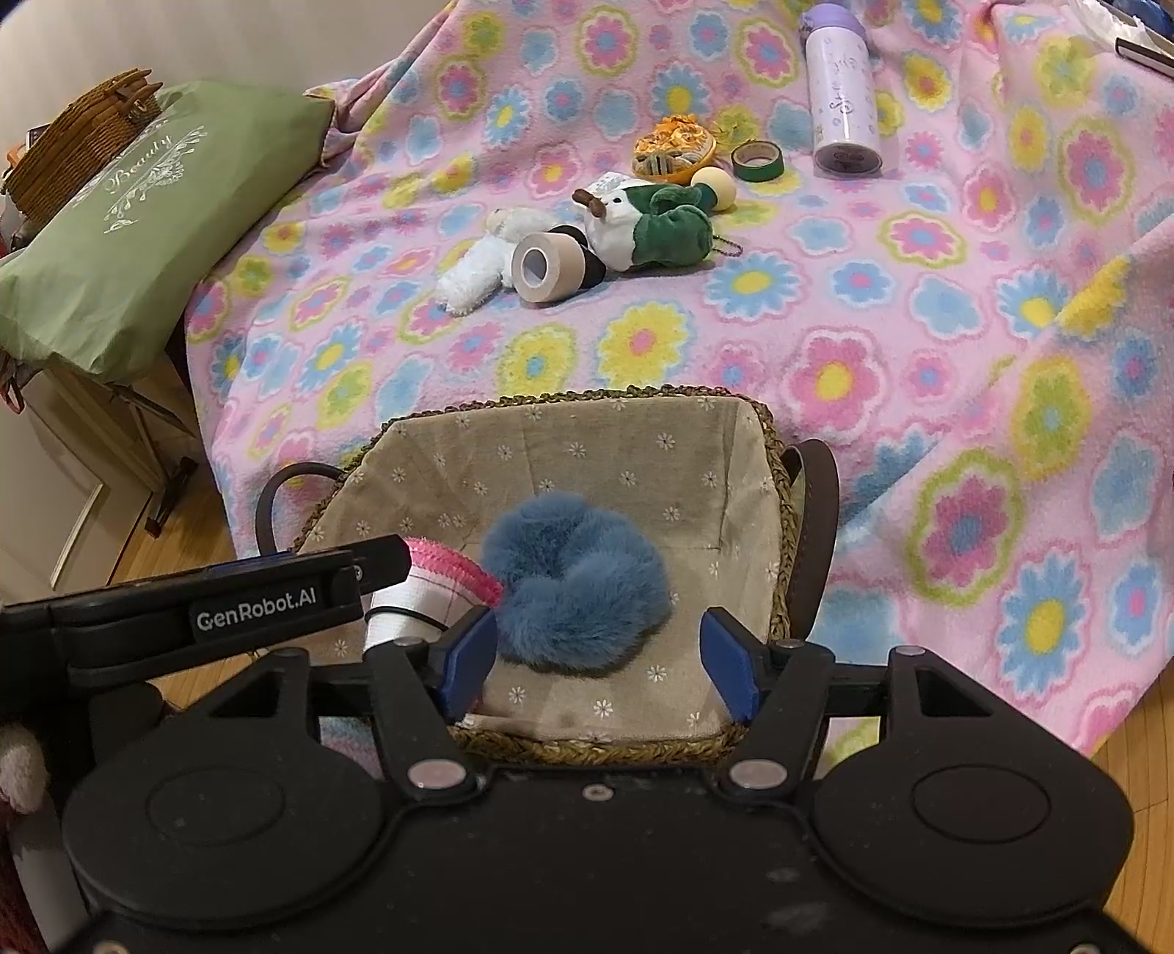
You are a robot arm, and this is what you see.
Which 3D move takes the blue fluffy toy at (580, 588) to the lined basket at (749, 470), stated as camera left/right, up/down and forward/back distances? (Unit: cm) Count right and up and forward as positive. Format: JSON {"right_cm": 7.8, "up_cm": 5.7, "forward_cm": -1.8}
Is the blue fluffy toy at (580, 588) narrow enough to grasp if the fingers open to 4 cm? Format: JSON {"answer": false}
